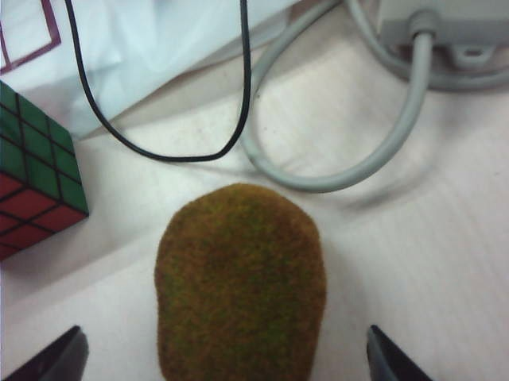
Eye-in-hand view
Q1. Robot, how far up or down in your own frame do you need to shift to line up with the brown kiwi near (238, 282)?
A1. In the gripper's frame, the brown kiwi near (238, 282) sits relative to its pointing line, up or down, at 8mm up.

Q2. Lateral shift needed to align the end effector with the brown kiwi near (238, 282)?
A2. The lateral shift required before the jaws line up with the brown kiwi near (238, 282) is 3mm to the right.

